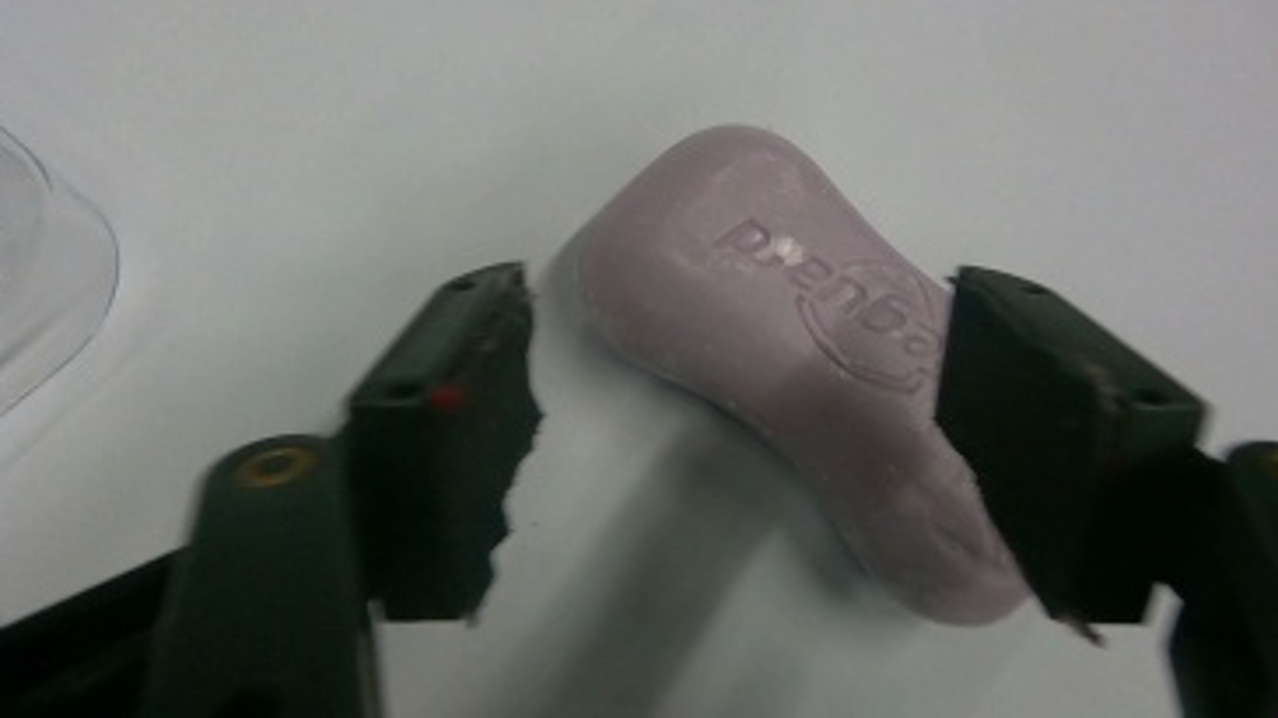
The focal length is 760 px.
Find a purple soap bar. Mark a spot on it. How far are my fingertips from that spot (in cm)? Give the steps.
Where the fingertips would meet: at (733, 348), depth ≈ 11.4 cm
Purple soap bar: at (747, 288), depth ≈ 11.9 cm
Forward = object depth − fingertip depth = 11.9 − 11.4 = 0.5 cm
Right of the fingertips ≈ 0.3 cm
Down from the fingertips ≈ -0.9 cm
Total distance = √(forward² + right² + down²) = √(0.5² + 0.3² + (-0.9)²) = 1.1 cm
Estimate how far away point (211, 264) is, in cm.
14.0
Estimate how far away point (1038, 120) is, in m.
0.181
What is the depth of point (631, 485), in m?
0.136
